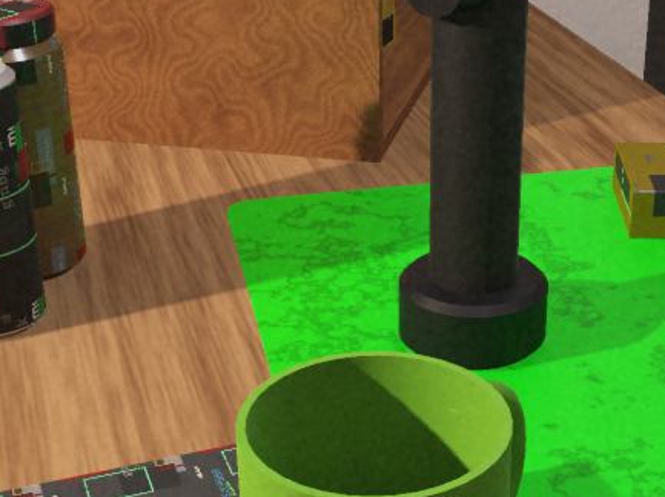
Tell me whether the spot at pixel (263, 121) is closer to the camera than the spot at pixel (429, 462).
no
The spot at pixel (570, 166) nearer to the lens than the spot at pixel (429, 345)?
no
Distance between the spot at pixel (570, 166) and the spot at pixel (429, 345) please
0.27 m
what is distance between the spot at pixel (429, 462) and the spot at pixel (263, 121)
0.46 m
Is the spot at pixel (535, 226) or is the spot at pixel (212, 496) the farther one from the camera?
the spot at pixel (535, 226)
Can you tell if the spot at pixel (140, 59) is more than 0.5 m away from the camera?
yes
